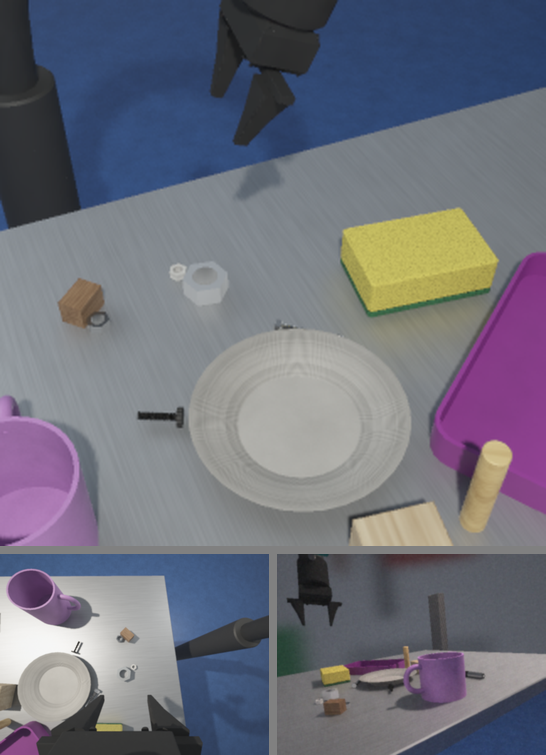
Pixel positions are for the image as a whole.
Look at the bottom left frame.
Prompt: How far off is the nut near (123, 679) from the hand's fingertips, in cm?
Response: About 14.3 centimetres

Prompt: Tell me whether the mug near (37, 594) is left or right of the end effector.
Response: Left

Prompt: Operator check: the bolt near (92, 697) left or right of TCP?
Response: Left

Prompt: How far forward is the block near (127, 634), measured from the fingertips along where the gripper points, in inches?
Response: About 6.8 inches

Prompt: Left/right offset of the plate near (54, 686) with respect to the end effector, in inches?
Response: Left: 7.0 inches

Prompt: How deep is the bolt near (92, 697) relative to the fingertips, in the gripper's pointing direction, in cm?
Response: About 12.2 centimetres

